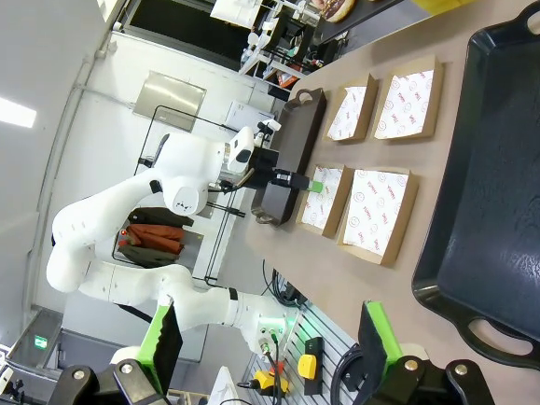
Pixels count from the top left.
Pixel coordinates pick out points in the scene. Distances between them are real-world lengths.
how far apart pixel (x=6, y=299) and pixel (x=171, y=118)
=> 287.5 cm
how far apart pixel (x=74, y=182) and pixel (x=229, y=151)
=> 374.8 cm
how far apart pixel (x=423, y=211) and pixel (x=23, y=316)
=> 454.4 cm
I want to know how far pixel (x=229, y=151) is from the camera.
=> 64.6 cm
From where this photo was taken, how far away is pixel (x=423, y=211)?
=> 44.9 cm
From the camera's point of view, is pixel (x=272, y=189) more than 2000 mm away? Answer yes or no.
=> no
